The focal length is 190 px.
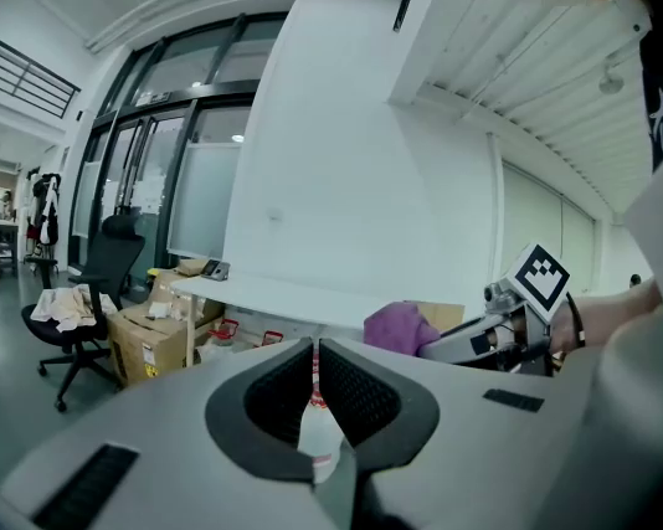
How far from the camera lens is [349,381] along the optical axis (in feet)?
0.270

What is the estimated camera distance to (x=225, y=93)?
139.8cm

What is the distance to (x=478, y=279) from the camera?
59.92 inches

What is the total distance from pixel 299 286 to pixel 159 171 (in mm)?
2185

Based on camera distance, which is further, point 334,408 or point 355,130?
point 355,130

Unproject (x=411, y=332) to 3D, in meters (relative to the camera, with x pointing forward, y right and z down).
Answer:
(0.209, 0.094, 0.079)

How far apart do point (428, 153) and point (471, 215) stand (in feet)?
2.167

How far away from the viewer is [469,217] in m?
1.458

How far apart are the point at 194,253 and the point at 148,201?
0.946 metres

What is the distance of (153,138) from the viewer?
147.7 centimetres

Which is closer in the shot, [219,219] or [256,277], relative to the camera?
[256,277]

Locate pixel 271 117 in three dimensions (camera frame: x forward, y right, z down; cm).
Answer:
(126.2, -48.8, -125.2)

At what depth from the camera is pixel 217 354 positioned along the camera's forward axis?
2.833 feet

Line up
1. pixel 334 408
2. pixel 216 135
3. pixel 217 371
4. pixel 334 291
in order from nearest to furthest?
pixel 217 371, pixel 334 408, pixel 334 291, pixel 216 135

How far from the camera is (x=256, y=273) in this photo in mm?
1378

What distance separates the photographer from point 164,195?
1.494m

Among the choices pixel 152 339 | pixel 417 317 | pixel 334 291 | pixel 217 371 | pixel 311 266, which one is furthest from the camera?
pixel 311 266

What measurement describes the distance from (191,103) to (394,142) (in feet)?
7.660

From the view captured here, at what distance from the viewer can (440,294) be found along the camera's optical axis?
4.907 ft

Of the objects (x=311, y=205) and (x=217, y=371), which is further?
(x=311, y=205)

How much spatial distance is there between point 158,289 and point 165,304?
0.587ft

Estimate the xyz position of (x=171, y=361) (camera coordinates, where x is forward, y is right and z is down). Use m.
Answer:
(0.740, -0.832, 0.538)

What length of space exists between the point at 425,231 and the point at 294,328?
1.222 metres
